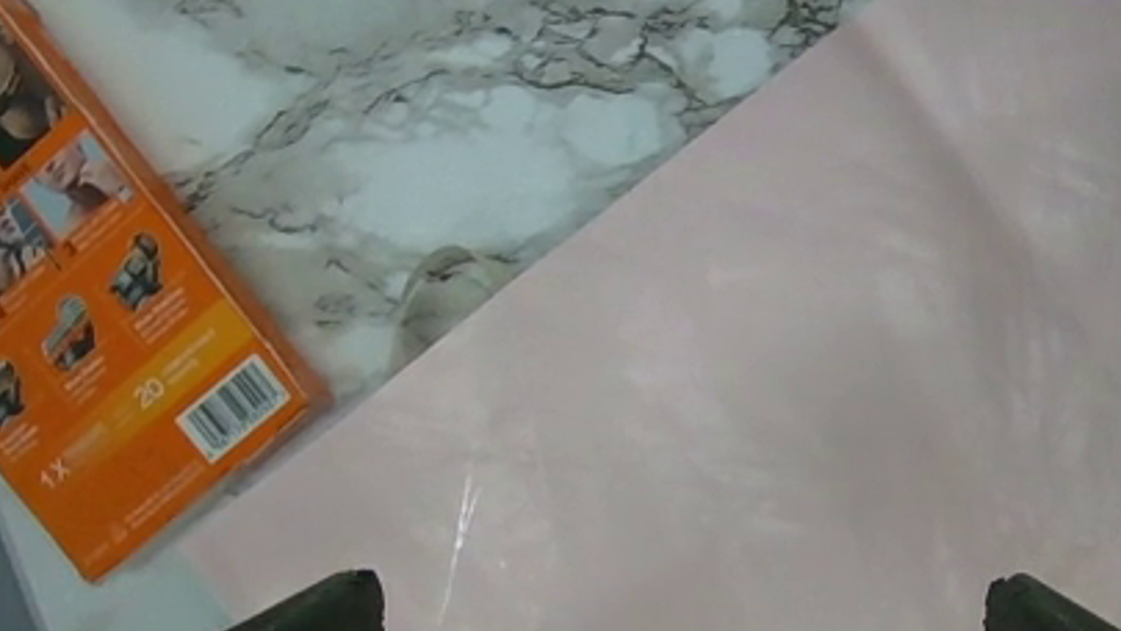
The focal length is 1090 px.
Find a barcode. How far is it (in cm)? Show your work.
Pixel: (247, 394)
Opposite edges: (195, 441), (272, 377)
Size in the image = √((272 − 195)² + (441 − 377)²) = 100 px
Physical size ≈ 3.3 cm
Depth = focal length × physical size ÷ size in the image = 1090 × 3.3 ÷ 100 = 36.0 cm
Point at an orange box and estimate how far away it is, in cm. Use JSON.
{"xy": [17, 247], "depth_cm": 33.9}
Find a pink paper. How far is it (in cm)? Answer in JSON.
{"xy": [1119, 275], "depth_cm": 34.4}
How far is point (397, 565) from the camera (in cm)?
35.3
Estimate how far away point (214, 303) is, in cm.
33.8
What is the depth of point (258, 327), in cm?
34.0
